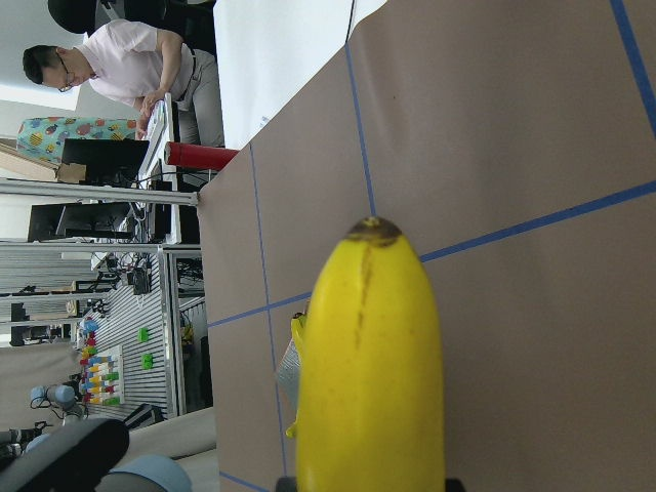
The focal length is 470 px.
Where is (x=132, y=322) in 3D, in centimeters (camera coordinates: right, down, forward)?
(-96.8, 38.7, 234.0)

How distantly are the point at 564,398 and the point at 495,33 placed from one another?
0.42 meters

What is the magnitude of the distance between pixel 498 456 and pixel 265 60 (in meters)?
1.14

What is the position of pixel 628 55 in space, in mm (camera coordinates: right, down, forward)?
(283, -178, 443)

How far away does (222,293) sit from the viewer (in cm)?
129.0

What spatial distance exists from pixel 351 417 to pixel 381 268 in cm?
3.8

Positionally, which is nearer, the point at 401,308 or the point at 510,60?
the point at 401,308

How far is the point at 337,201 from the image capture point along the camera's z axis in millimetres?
838

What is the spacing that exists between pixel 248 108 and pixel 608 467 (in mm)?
1246

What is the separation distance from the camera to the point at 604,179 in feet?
1.52

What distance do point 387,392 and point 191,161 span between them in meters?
1.30

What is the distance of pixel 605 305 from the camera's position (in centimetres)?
46.1

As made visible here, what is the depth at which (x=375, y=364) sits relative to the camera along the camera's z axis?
0.12 meters

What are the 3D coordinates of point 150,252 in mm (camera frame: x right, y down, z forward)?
(-763, 36, 2025)

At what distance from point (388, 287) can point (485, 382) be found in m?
0.52

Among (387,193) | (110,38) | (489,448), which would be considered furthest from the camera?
(110,38)

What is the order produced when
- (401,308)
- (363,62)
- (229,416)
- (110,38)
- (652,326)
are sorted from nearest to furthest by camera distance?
(401,308) < (652,326) < (363,62) < (229,416) < (110,38)

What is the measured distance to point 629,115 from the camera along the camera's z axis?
1.454 feet

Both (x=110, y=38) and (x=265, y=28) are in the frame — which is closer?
(x=265, y=28)

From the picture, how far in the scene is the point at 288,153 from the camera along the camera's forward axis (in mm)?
987

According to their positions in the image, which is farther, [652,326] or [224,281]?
[224,281]

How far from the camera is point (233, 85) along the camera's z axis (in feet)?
4.94

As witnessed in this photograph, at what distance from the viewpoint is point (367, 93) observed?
2.523 feet
